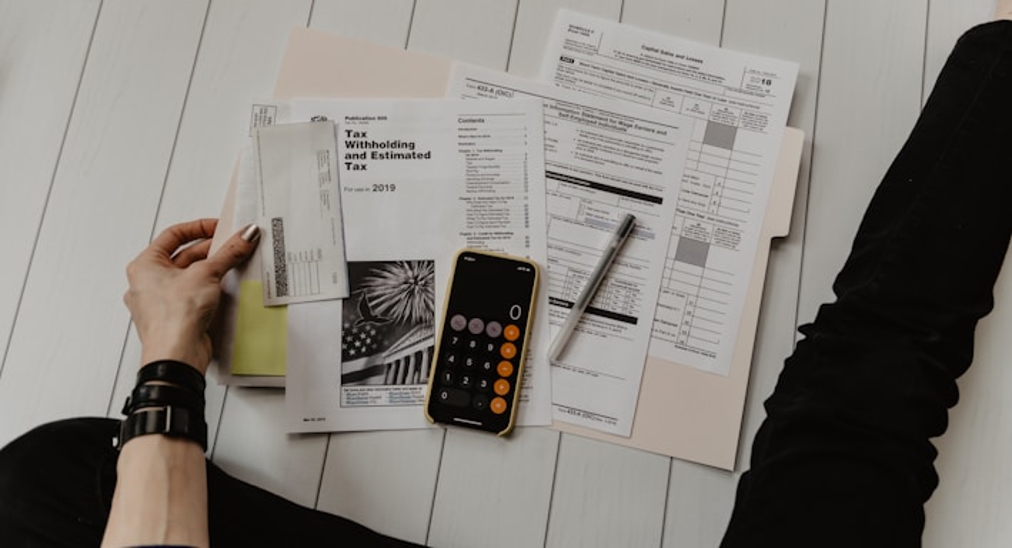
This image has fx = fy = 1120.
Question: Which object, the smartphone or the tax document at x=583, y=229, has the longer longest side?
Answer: tax document

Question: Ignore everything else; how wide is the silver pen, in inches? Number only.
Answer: 0.3

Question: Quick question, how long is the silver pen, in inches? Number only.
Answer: 5.4

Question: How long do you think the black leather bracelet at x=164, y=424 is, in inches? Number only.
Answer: 2.5

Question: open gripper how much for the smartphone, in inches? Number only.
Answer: 2.9

